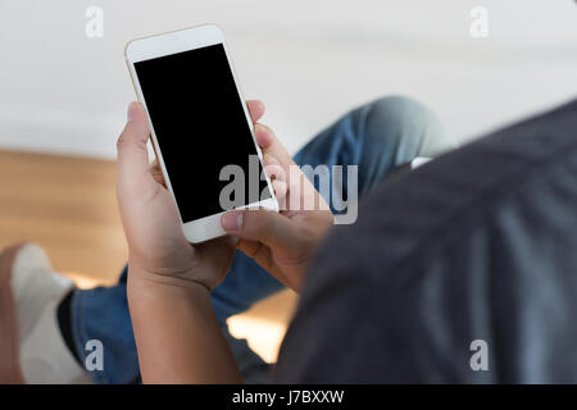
- Actual length of the white smartphone, please. Give it in centimetres.
- I make the white smartphone about 16.2cm.
- what depth is the white smartphone at
Give it in centimetres.
- That's 66.4cm.
- width of the white smartphone? Give it in centimetres.
- Just about 7.7cm.
